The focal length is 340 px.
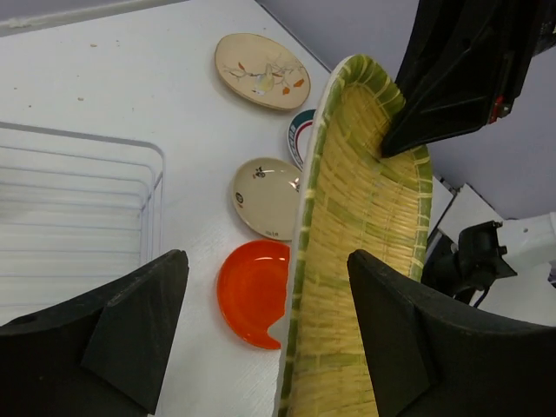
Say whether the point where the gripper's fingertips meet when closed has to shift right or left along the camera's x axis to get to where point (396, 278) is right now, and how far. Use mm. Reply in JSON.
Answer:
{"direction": "right", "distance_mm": 41}

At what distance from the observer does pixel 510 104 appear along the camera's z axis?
9.05 inches

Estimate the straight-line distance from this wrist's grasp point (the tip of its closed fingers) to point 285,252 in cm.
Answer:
36.1

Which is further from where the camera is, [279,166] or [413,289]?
[279,166]

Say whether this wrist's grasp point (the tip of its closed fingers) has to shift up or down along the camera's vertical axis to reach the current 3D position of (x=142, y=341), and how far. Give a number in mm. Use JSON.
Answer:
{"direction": "down", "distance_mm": 22}

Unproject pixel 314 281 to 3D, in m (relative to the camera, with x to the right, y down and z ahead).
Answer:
(0.018, 0.035, 0.176)

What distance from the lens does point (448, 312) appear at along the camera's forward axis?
0.074 meters

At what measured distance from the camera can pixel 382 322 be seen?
0.326 ft

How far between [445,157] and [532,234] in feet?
1.234

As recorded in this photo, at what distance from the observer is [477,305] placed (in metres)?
0.609

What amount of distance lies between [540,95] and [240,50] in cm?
57.9

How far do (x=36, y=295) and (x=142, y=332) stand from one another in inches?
13.93

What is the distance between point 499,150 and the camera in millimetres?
718

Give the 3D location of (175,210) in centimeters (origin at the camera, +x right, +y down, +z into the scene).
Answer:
(-14.8, -0.4, 48.0)

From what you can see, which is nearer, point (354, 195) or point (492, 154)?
point (354, 195)

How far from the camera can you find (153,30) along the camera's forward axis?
0.632m

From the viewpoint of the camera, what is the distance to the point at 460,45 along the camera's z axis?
0.208m

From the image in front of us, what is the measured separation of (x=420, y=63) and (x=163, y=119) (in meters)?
0.430

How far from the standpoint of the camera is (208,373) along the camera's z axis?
1.313 feet

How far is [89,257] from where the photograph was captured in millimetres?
407

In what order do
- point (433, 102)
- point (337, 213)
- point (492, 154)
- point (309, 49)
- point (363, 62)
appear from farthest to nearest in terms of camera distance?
point (309, 49) > point (492, 154) > point (433, 102) > point (337, 213) > point (363, 62)

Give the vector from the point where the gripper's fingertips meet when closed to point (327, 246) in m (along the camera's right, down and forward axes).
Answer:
(0.032, 0.002, 0.042)

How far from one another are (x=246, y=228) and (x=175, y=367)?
0.210 metres

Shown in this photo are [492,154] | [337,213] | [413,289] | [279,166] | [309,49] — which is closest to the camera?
[413,289]

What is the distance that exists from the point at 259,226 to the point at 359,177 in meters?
0.312

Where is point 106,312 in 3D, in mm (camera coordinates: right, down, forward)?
(-42, 24, 80)

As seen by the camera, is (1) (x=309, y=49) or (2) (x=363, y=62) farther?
(1) (x=309, y=49)
